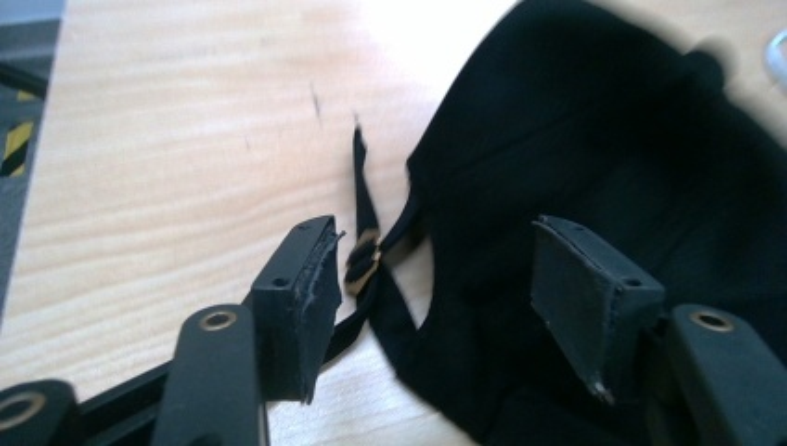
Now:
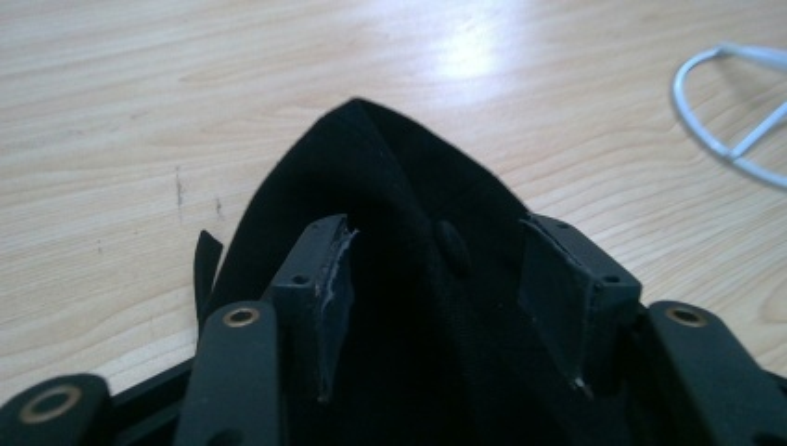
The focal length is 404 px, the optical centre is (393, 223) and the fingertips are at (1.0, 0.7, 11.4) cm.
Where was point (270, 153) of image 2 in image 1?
[398, 76]
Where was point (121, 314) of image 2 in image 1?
[277, 198]
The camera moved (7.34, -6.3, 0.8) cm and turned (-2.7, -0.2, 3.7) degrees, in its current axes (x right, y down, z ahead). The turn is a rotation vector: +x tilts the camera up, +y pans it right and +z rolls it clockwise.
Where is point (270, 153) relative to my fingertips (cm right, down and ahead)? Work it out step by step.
Same point in image 1: (398, 76)
Lens distortion: small
Corrected for the turn = (398, 76) rotated by (2.7, 0.2, -3.7) degrees = (389, 54)
Parallax in x = 389 − 270 = 119 px
Pixels from centre = 389 − 393 = -4 px
Depth = (focal length × move right − pixels from centre × move ahead) ÷ parallax = (404 × 7.34 − (-4) × 0.8) ÷ 119 = (2965.36 − (-3.2)) ÷ 119 = 2968.56 ÷ 119 = 24.9 cm
Right of the camera = (x − centre x) × depth ÷ focal length = (270 − 393) × 24.9 ÷ 404 = -7.6 cm
Down from the camera = (y − centre y) × depth ÷ focal length = (153 − 223) × 24.9 ÷ 404 = -4.3 cm
From the fingertips = (right, down, depth) − fingertips = (-7.6, -4.3, 24.9) − (1.0, 0.7, 11.4) = (-8.6, -5.0, 13.5) cm
Would the fingertips close on that exact spot? no
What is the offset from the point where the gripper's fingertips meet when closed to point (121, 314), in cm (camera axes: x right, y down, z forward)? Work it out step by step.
Same point in image 1: (277, 198)
Lens distortion: small
Corrected for the turn = (277, 198) rotated by (2.7, 0.2, -3.7) degrees = (276, 186)
Parallax in x = 276 − 121 = 155 px
Pixels from centre = 276 − 393 = -117 px
Depth = (focal length × move right − pixels from centre × move ahead) ÷ parallax = (404 × 7.34 − (-117) × 0.8) ÷ 155 = (2965.36 − (-93.6)) ÷ 155 = 3058.96 ÷ 155 = 19.7 cm
Right of the camera ≈ -13.4 cm
Down from the camera ≈ 4.5 cm
From the fingertips = (right, down, depth) − fingertips = (-13.4, 4.5, 19.7) − (1.0, 0.7, 11.4) = (-14.4, 3.8, 8.3) cm
Would the fingertips close on that exact spot? no
